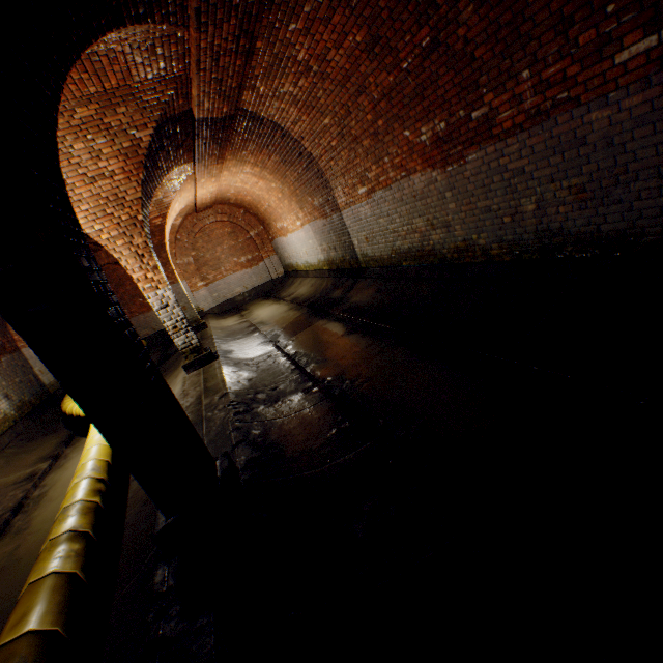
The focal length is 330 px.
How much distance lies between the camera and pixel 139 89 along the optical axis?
4.62m

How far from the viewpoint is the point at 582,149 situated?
11.2 ft

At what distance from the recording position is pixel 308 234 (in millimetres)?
11625

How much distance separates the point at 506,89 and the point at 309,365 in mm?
4781

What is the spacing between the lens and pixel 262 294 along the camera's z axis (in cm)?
1741

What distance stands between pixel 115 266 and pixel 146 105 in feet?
40.9

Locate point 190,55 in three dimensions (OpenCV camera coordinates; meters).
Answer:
(-1.89, -3.68, 4.42)

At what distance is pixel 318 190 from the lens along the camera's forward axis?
906 cm

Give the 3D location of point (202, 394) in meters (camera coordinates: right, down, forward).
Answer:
(-2.16, 1.05, 5.54)

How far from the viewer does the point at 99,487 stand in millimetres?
3643

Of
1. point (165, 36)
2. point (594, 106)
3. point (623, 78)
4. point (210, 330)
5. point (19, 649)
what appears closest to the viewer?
point (19, 649)

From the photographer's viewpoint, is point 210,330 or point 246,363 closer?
point 246,363

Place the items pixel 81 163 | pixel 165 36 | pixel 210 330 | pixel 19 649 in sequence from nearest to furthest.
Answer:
pixel 19 649 → pixel 165 36 → pixel 81 163 → pixel 210 330

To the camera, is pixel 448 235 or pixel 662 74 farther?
pixel 448 235

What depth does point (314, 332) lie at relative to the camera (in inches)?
313

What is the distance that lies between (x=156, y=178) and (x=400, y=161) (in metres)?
5.00

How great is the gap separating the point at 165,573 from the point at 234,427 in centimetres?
173

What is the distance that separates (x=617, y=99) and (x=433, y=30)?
218 cm

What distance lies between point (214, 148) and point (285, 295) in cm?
657

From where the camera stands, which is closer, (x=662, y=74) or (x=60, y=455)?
(x=662, y=74)

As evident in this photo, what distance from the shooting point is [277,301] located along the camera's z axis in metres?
14.0

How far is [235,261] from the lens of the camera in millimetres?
16750

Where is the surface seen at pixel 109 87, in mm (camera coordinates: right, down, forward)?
(-2927, -3214, 4367)
